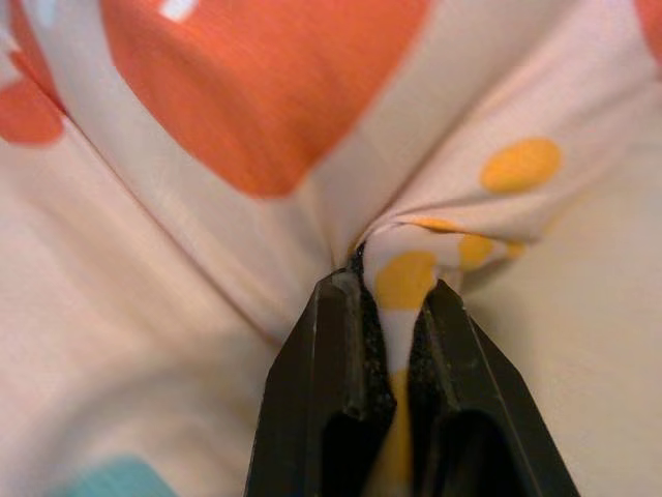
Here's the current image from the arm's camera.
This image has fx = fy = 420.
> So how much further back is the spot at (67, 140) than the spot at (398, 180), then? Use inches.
0.8 inches.
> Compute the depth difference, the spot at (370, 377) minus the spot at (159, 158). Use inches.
-1.1 inches.
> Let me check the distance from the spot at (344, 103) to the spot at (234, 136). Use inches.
0.9 inches.
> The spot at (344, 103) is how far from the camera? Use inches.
3.0 inches.
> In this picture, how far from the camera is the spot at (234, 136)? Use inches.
3.1 inches.
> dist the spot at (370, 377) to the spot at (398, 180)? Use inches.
1.5 inches.
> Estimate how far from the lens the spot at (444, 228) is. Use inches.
3.1 inches.
